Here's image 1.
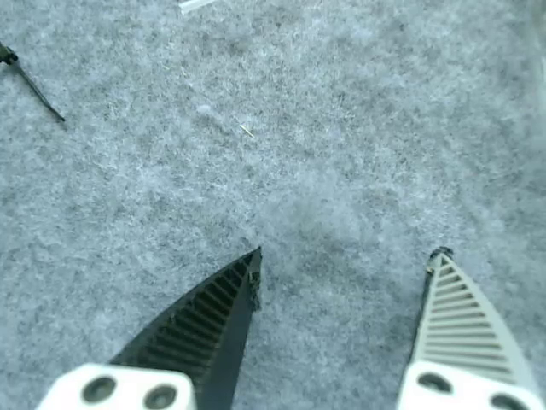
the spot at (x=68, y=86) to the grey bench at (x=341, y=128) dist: 101 mm
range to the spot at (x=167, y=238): 136 mm
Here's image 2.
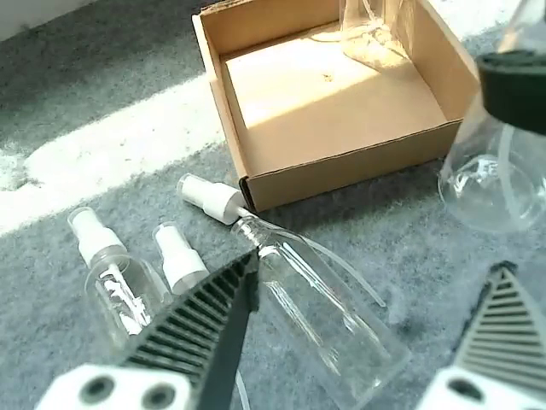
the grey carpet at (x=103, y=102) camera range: 312 mm
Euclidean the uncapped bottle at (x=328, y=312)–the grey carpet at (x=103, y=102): 240 mm
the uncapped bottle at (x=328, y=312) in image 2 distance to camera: 214 mm
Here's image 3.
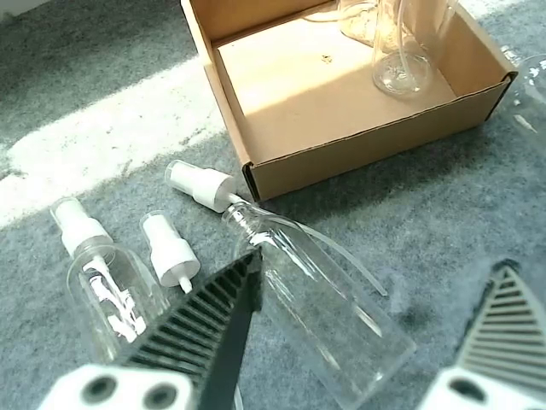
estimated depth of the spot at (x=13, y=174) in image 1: 144 mm
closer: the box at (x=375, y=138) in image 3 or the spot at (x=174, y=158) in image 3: the box at (x=375, y=138) in image 3
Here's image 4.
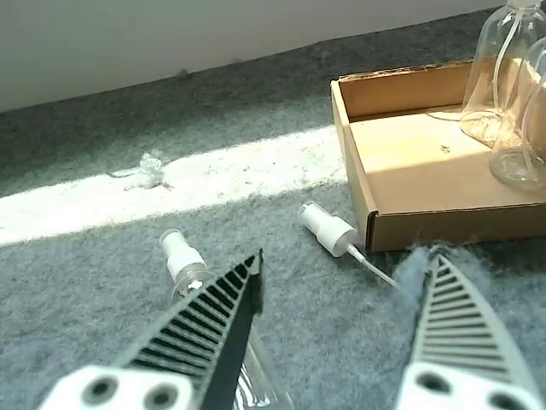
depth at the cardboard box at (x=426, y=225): 236 mm
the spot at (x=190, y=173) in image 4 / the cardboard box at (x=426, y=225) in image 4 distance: 198 mm
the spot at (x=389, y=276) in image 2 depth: 219 mm
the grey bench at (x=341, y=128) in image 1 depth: 131 mm
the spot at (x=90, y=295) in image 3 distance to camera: 216 mm
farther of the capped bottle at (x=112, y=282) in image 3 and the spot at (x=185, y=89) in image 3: the spot at (x=185, y=89) in image 3
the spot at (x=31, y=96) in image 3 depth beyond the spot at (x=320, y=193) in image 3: 72 mm
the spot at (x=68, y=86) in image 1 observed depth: 143 mm
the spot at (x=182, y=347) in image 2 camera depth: 90 mm
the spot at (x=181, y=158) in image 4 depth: 351 mm
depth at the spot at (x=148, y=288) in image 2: 234 mm
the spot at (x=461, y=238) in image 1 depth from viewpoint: 126 mm
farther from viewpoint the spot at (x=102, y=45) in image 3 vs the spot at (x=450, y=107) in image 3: the spot at (x=102, y=45) in image 3
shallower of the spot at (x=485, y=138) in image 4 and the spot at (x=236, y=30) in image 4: the spot at (x=485, y=138) in image 4
